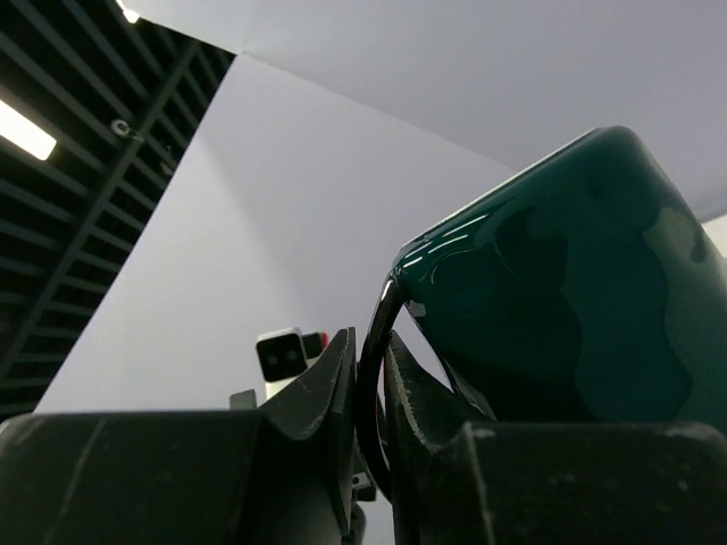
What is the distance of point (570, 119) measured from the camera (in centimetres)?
67.7

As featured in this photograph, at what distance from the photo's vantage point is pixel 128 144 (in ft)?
8.247

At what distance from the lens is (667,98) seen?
562 millimetres

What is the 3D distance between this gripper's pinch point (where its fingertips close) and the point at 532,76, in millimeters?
615

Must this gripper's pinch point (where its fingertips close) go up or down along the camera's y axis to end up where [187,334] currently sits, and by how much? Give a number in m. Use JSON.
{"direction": "down", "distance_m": 0.085}

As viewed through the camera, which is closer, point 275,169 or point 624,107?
point 624,107

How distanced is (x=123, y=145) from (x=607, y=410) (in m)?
2.915

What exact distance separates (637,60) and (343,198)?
526mm

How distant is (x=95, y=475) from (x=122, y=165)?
2900mm

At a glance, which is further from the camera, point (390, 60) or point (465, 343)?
point (390, 60)

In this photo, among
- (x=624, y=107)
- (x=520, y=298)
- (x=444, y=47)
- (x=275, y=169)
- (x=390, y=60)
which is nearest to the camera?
(x=520, y=298)

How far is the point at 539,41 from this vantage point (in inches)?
22.47

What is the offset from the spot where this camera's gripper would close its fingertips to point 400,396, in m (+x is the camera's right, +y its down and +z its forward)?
(0.007, 0.005, -0.061)

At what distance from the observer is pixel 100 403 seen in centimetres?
80.0

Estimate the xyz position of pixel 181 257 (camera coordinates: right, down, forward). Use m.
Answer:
(-0.372, -0.043, 0.865)

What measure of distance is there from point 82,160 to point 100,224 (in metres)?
0.396

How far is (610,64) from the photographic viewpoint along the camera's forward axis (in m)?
0.552

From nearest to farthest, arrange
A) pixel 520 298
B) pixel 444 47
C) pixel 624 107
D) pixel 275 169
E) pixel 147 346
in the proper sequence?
1. pixel 520 298
2. pixel 624 107
3. pixel 444 47
4. pixel 147 346
5. pixel 275 169

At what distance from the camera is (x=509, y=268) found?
0.390ft

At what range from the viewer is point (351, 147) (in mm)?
906

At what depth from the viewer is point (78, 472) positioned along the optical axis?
0.031 m

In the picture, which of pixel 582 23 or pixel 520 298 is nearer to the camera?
pixel 520 298

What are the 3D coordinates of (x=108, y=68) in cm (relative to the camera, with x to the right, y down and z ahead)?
(-136.1, -108.6, 227.3)

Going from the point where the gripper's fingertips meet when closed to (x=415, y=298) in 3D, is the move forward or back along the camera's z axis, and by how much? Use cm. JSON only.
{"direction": "back", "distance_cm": 2.5}

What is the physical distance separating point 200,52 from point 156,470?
3.224 meters

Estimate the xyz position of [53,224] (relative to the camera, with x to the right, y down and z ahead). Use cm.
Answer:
(-163.5, -28.3, 226.4)

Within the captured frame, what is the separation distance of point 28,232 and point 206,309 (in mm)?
1878
